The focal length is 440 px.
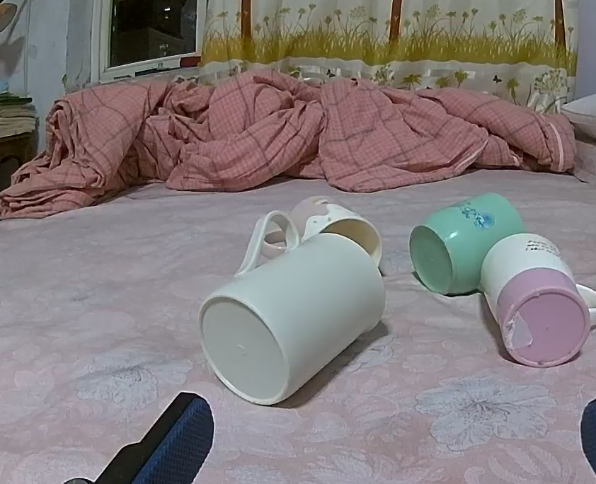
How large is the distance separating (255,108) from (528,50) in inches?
32.94

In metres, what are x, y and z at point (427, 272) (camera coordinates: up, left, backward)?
(-0.029, -0.126, -0.409)

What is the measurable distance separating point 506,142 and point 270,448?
44.06 inches

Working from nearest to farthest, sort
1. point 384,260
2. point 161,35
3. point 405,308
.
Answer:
point 405,308, point 384,260, point 161,35

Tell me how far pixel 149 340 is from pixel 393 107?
947mm

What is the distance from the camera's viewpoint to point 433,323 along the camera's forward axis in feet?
1.119

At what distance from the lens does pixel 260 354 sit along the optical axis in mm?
237

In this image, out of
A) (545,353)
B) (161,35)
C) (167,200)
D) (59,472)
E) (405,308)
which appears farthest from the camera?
(161,35)

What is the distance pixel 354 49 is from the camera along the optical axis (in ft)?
4.132

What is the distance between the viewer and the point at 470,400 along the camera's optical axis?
23.3cm

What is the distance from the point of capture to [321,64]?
50.10 inches

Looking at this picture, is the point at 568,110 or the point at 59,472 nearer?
the point at 59,472

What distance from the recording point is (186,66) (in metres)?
1.434

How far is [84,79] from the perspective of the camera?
5.064 feet

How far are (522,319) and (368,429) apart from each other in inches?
5.14

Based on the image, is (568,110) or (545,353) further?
(568,110)

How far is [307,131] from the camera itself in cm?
104.2

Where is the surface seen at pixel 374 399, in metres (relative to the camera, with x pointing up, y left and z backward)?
(-0.095, -0.044, -0.248)

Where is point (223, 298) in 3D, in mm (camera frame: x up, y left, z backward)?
(-31, 43, -242)

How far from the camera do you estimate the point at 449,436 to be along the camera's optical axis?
0.672ft

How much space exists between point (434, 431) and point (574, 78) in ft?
4.564

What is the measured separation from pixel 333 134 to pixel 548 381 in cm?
90.2

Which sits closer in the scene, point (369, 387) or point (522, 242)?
point (369, 387)
